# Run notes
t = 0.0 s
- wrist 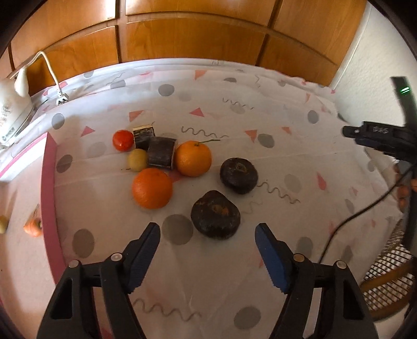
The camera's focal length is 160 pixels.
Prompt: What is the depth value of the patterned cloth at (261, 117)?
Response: The camera is 27.0 centimeters from the patterned cloth at (261, 117).

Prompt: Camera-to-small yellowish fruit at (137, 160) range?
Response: I'd say 16.3 centimeters.

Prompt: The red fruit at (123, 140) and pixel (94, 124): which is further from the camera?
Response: Probably pixel (94, 124).

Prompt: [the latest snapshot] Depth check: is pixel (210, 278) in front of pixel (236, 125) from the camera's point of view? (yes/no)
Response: Yes

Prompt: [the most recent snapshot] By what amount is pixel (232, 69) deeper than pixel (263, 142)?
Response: Depth difference is 11.6 centimeters.

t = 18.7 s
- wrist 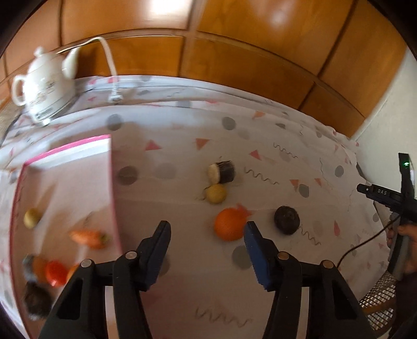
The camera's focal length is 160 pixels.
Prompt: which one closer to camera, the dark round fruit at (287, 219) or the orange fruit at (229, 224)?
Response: The orange fruit is nearer.

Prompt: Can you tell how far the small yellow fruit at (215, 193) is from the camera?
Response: That's 20.2 centimeters.

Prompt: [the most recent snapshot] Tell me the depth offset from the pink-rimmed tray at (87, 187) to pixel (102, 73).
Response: 12.2 centimeters behind.

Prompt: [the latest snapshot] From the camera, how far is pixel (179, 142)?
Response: Maybe 25.9 centimeters.

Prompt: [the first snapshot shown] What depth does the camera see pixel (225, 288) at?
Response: I'd say 12.4 centimeters.

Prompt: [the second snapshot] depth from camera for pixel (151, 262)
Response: Roughly 7.2 centimeters from the viewpoint.

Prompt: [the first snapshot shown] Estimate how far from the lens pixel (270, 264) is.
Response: 7.8 centimeters, roughly.

